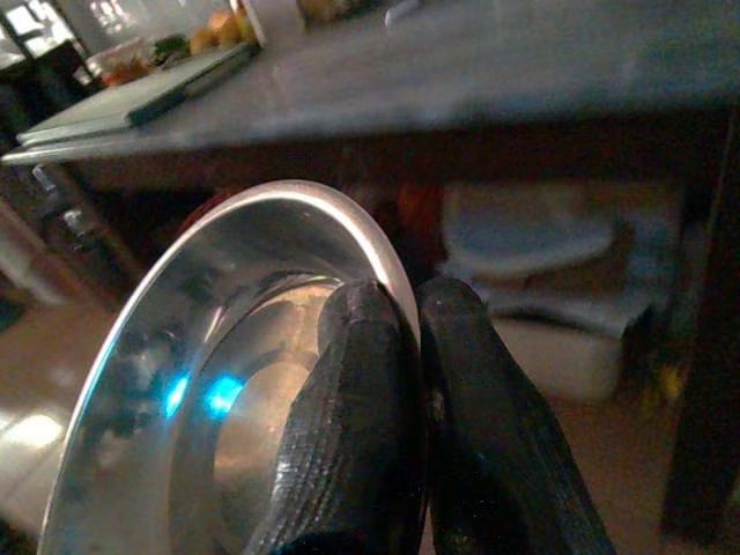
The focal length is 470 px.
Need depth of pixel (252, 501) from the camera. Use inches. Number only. 5.9
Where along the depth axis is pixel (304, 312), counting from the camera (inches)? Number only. 6.1
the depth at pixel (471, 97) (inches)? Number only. 14.0
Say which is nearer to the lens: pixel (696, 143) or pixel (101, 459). pixel (101, 459)
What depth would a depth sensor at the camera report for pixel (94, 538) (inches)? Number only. 5.9
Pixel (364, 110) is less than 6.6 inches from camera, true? no
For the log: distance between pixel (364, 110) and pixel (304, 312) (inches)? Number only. 12.0
